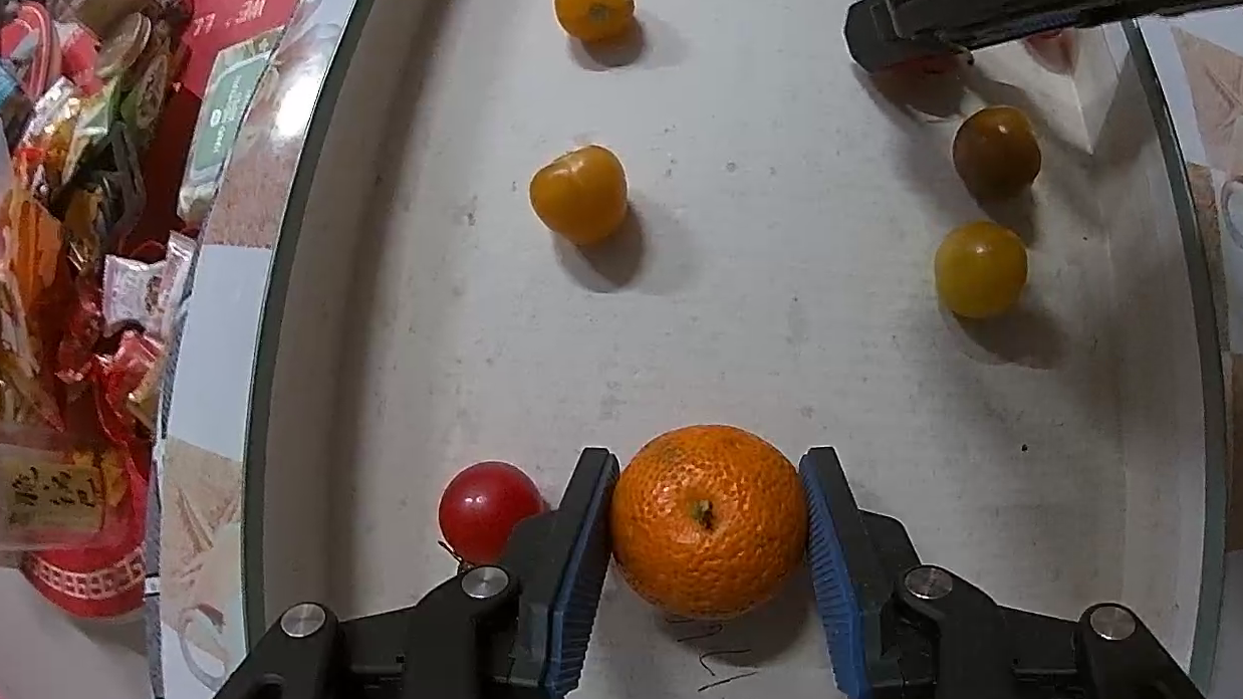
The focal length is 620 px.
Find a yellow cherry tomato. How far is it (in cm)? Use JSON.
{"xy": [578, 197], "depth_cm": 12.7}
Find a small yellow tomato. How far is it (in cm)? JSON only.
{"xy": [594, 6], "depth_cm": 14.6}
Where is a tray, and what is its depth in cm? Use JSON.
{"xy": [1046, 451], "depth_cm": 13.2}
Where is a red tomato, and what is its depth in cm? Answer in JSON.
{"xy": [489, 500], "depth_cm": 11.2}
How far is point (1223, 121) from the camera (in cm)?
16.3
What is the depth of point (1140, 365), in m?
0.132
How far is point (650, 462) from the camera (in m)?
0.106
